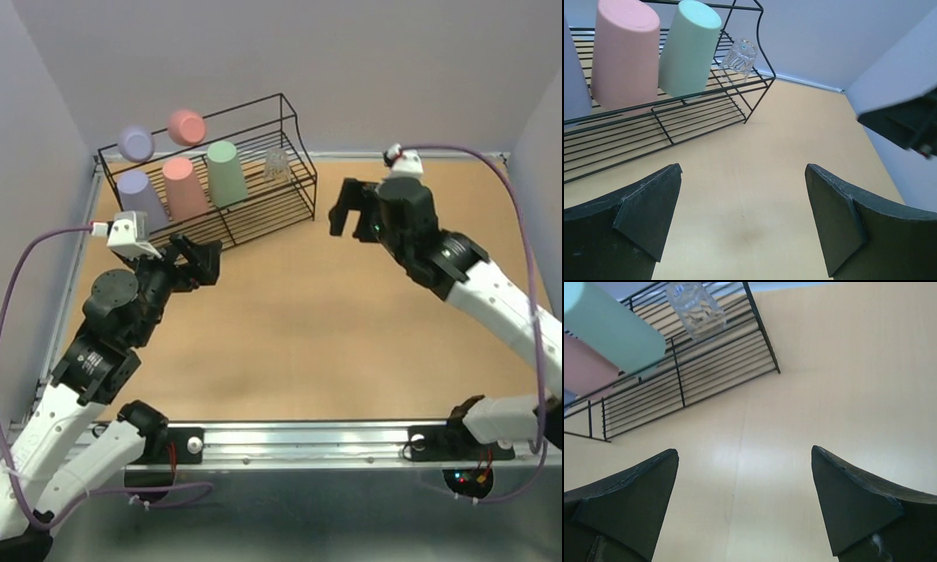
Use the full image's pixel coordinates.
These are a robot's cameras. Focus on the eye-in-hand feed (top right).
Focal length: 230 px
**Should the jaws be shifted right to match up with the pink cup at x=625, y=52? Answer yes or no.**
No

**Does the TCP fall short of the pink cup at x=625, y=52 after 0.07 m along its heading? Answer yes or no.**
Yes

